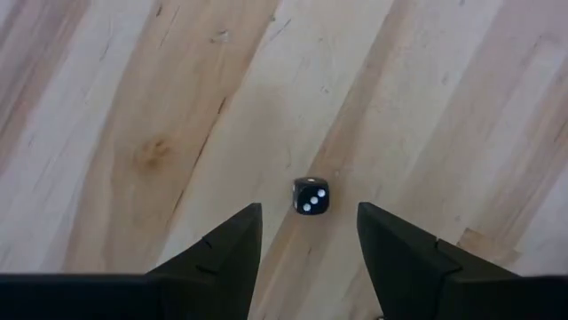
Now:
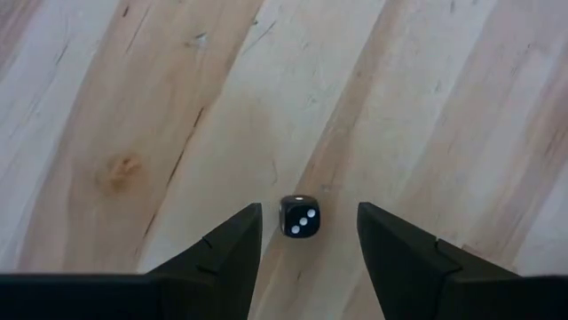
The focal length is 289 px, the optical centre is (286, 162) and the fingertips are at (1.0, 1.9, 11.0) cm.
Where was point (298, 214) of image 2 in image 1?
[309, 194]
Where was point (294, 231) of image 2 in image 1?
[305, 209]
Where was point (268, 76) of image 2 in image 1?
[284, 69]
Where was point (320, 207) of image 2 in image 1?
[330, 188]
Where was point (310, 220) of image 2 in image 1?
[320, 199]
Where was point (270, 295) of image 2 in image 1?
[283, 268]
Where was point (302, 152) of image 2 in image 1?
[314, 138]
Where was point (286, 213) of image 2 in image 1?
[298, 193]
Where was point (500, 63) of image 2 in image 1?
[508, 56]
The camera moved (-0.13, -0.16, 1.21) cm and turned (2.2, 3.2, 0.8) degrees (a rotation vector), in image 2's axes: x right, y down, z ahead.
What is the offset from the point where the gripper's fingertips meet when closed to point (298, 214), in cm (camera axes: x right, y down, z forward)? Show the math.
Same point in image 1: (309, 194)
Lens distortion: small
Without the rotation = (309, 194) rotated by (-2.2, -3.2, -0.8) degrees = (293, 205)
Parallax in y = 205 - 214 = -9 px, too small to triangulate
Estimated depth ≈ 10.9 cm
Right of the camera = (x - centre x) · depth / focal length = (298 - 286) · 10.9 / 289 = 0.5 cm
Down from the camera = (y - centre y) · depth / focal length = (214 - 162) · 10.9 / 289 = 2.0 cm
Offset = (right, down, depth) - fingertips = (0.5, 2.0, 10.9) - (1.0, 1.9, 11.0) = (-0.5, 0.1, -0.1) cm
If I closed now, would that point be between the fingertips? yes
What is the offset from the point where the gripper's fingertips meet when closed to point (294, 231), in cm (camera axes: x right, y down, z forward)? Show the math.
Same point in image 1: (305, 209)
Lens distortion: small
Without the rotation = (305, 209) rotated by (-2.2, -3.2, -0.8) degrees = (290, 220)
Parallax in y = 220 - 231 = -11 px
Pixels from centre = 220 - 162 = 58 px
Depth = (focal length · move down - pixels from centre · move ahead) / parallax = (289 · (-0.16) - 58 · 1.21) / (-11) = (-46.24 - 70.18) / (-11) = -116.42 / (-11) = 10.6 cm
Right of the camera = (x - centre x) · depth / focal length = (294 - 286) · 10.6 / 289 = 0.3 cm
Down from the camera = (y - centre y) · depth / focal length = (231 - 162) · 10.6 / 289 = 2.5 cm
Offset = (right, down, depth) - fingertips = (0.3, 2.5, 10.6) - (1.0, 1.9, 11.0) = (-0.7, 0.6, -0.4) cm
If I closed now, would that point be between the fingertips? yes
